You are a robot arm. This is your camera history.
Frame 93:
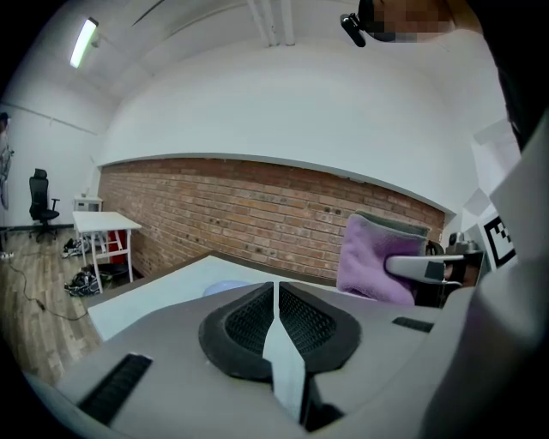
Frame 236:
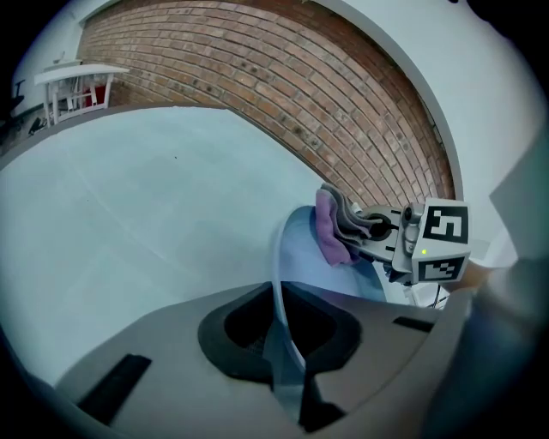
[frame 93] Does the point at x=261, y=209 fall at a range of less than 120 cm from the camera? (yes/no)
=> Yes
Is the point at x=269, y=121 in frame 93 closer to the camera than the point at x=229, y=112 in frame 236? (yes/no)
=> No
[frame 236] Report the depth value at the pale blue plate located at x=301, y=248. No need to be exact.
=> About 16 cm
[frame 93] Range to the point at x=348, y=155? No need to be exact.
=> About 63 cm
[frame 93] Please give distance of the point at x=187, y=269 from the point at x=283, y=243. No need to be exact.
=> About 56 cm
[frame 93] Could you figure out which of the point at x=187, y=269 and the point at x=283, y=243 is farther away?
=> The point at x=283, y=243
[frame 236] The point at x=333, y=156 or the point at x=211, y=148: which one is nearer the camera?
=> The point at x=211, y=148
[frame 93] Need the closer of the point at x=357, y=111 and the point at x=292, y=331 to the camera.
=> The point at x=292, y=331
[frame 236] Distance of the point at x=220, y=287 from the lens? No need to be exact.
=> About 9 cm
